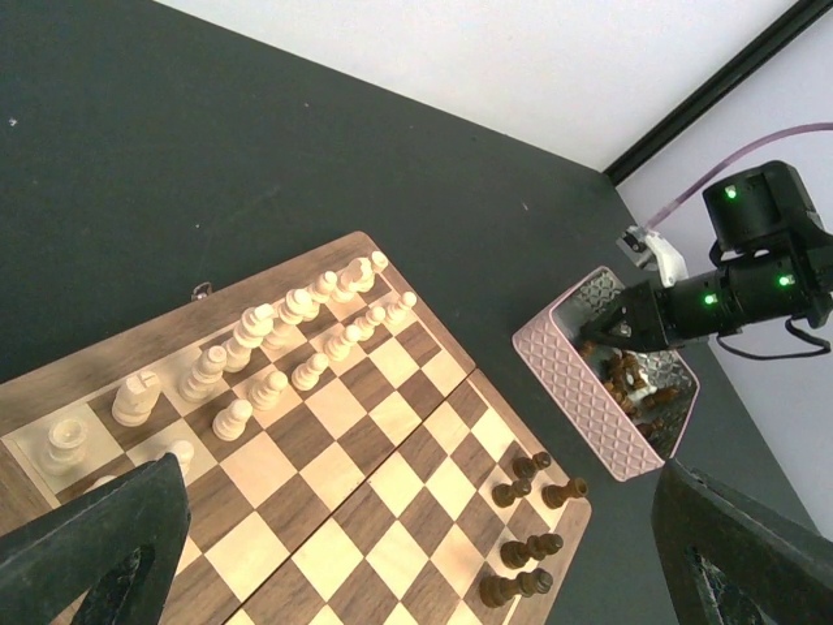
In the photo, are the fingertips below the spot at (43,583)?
No.
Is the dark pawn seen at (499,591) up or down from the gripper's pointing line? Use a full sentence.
To aim directly at the dark pawn seen at (499,591), the end effector must shift, in its own frame, down.
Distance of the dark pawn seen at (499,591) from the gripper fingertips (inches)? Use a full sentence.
The distance from the fingertips to the dark pawn seen at (499,591) is 9.4in.
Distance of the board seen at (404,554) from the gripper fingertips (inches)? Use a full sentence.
The distance from the fingertips to the board seen at (404,554) is 8.5in.
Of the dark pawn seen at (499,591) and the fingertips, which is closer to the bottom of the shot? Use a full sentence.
The dark pawn seen at (499,591) is nearer the bottom of the shot than the fingertips.
